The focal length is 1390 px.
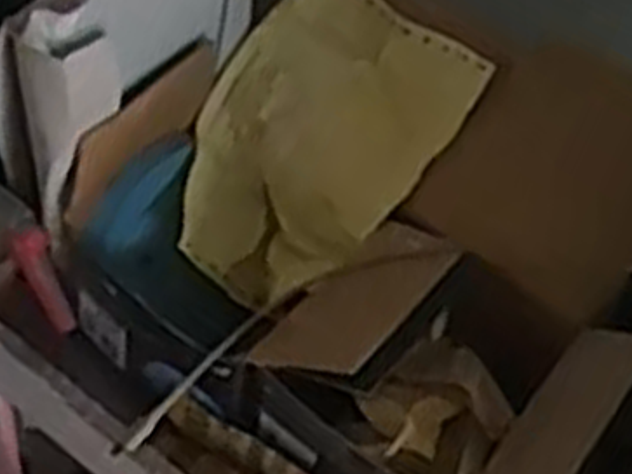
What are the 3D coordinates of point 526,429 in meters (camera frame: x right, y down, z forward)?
(0.107, 0.098, 0.717)

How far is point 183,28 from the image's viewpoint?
0.762 meters

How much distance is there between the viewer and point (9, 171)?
31.54 inches

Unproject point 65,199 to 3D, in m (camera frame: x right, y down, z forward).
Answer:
(-0.136, -0.020, 0.759)

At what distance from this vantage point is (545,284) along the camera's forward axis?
856 mm

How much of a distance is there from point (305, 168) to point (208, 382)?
0.138 meters

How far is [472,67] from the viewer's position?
802 millimetres

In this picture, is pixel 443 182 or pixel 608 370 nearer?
pixel 608 370

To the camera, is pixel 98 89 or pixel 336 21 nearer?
pixel 98 89

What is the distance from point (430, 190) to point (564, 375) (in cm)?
13.8

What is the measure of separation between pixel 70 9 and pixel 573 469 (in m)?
0.334

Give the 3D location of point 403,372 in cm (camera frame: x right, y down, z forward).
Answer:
(4.9, 7.5, 78.8)

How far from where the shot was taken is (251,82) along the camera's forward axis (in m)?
0.817

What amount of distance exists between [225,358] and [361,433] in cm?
8.9

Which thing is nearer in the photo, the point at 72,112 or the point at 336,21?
the point at 72,112

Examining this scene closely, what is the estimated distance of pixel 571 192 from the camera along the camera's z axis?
864 mm

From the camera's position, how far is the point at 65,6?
0.699 meters

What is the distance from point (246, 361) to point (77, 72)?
0.572ft

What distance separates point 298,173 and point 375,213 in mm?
50

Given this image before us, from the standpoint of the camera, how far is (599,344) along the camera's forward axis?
71.9cm

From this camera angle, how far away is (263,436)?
0.769 metres
